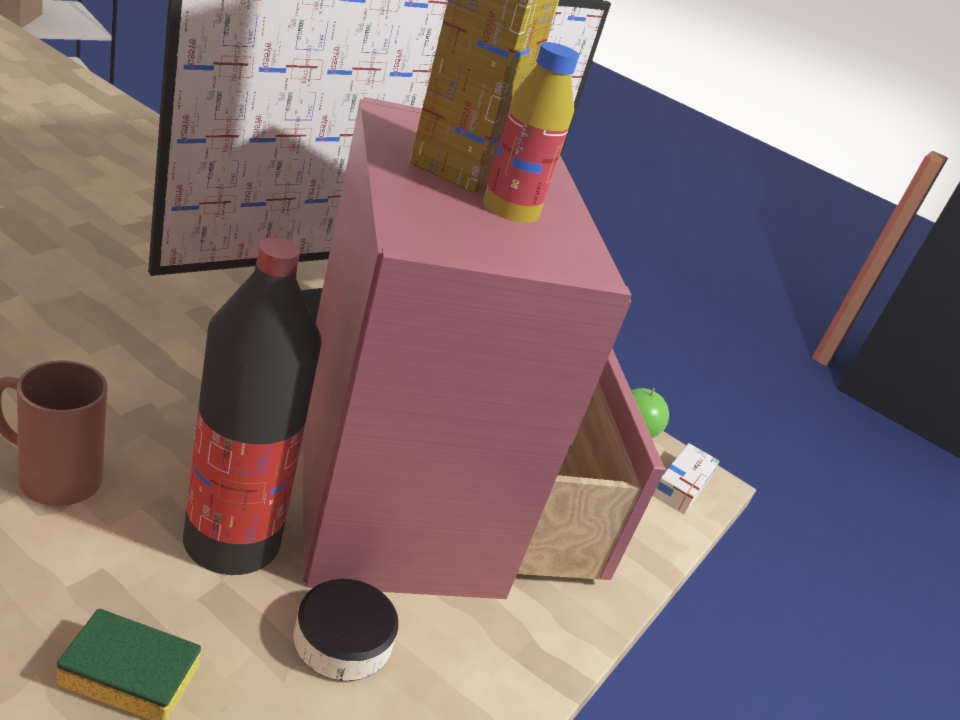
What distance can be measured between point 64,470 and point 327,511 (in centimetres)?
24.0

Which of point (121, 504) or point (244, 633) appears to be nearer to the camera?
point (244, 633)

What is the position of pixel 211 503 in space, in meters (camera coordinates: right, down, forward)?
(-0.225, 0.120, 0.797)

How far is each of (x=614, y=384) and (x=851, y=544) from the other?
1745mm

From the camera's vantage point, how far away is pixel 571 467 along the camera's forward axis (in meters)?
1.022

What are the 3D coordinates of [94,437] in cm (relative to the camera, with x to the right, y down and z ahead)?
(-33.8, 6.8, 83.5)

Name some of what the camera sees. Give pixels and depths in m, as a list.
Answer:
- bottle [533, 136]: 0.725 m
- can [345, 629]: 0.784 m

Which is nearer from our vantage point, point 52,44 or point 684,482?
point 684,482

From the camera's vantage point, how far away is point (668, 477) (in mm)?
1076

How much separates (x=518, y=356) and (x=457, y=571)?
0.802 ft

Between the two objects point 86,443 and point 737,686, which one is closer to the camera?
point 86,443

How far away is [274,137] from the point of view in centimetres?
96.6

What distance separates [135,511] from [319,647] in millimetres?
234

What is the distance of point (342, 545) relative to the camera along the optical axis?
0.827 m

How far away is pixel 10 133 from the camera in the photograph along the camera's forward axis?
1.381 m

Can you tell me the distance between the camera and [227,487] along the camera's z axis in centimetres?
78.3

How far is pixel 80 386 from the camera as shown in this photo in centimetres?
86.2

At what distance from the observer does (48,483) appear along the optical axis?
838mm
